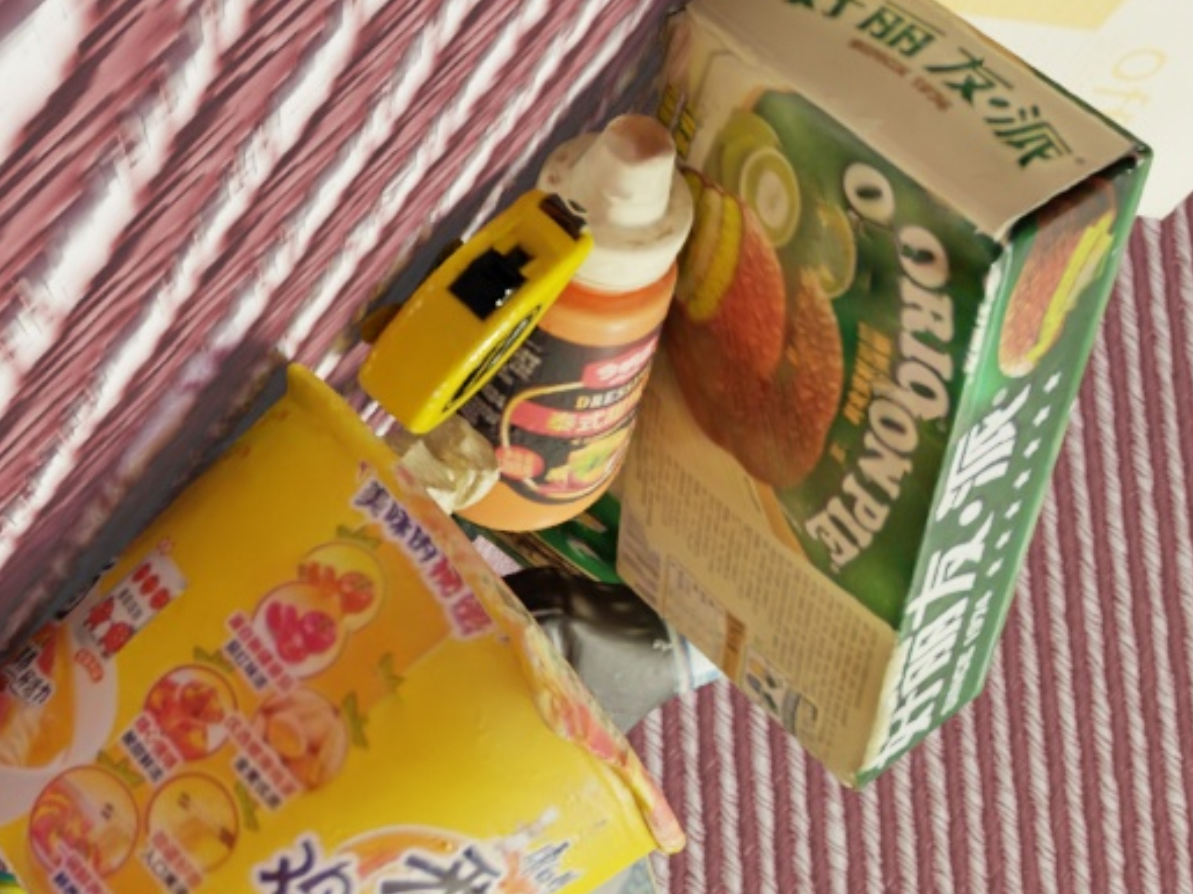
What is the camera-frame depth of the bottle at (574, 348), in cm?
57.6
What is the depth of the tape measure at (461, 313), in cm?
51.5
